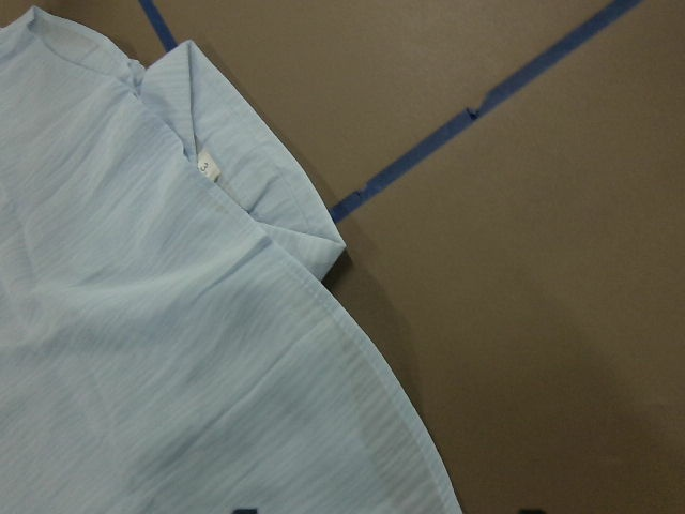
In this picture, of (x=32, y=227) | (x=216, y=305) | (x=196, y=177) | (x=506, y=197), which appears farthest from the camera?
(x=32, y=227)

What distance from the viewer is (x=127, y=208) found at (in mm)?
337

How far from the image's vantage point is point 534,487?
0.711ft

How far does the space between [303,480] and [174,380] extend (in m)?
0.094

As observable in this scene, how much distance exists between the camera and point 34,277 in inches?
13.88

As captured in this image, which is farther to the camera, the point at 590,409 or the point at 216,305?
the point at 216,305

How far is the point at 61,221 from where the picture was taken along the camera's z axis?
357 mm

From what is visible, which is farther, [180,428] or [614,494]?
[180,428]

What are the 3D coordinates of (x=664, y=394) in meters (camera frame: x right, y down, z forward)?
(0.135, 0.059, 0.207)

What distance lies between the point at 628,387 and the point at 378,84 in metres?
0.203

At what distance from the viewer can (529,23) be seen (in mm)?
265

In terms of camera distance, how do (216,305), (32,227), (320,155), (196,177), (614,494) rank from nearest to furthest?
1. (614,494)
2. (216,305)
3. (320,155)
4. (196,177)
5. (32,227)

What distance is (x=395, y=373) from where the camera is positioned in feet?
0.822

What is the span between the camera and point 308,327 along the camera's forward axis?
0.839 feet

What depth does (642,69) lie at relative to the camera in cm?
23.9

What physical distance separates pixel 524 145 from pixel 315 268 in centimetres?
12.5

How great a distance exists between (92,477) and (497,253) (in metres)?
0.267

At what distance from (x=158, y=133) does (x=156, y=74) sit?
48 millimetres

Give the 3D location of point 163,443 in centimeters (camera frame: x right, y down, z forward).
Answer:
(-10.2, 10.6, 27.9)

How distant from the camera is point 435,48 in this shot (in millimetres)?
283

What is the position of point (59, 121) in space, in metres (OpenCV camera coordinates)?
(-0.220, -0.104, 0.383)

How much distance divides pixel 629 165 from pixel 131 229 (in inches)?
11.57

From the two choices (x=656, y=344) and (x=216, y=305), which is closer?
(x=656, y=344)
